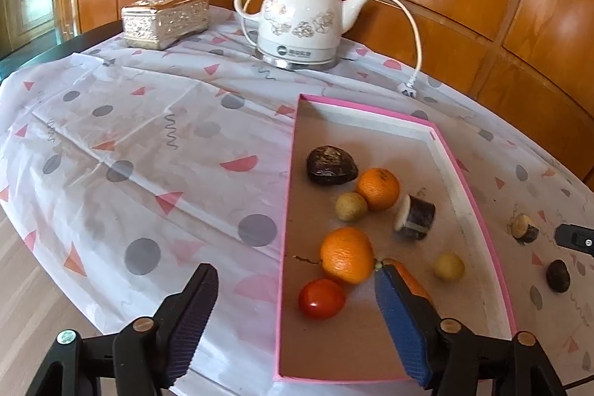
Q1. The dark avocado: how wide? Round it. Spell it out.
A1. Five centimetres.

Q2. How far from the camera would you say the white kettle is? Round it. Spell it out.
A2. Thirty-eight centimetres.

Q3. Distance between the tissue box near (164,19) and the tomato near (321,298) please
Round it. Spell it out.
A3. Fifty-four centimetres.

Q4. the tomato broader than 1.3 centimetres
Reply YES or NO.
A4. YES.

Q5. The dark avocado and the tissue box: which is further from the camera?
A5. The tissue box.

